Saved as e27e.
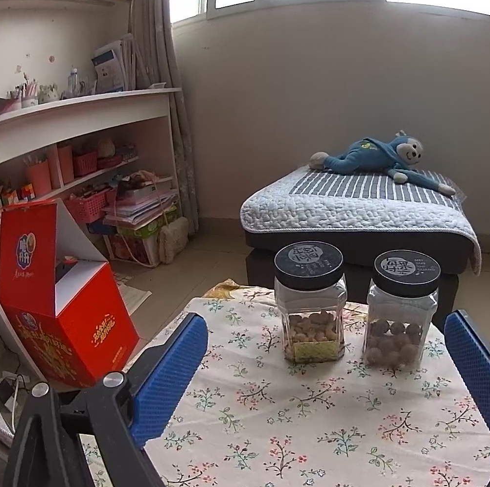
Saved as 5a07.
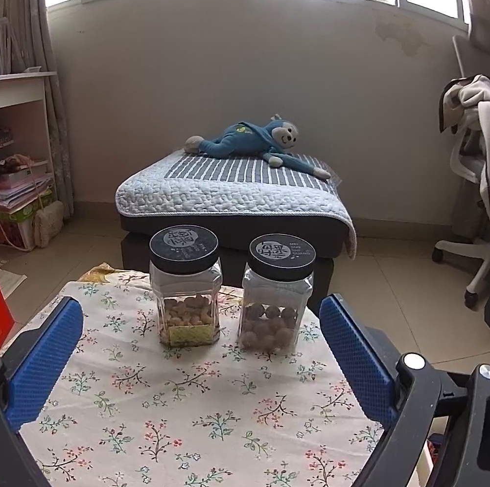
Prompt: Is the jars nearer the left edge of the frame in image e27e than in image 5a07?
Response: no

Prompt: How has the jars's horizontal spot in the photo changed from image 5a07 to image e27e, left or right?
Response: right

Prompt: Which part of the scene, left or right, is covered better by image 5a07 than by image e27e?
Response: right

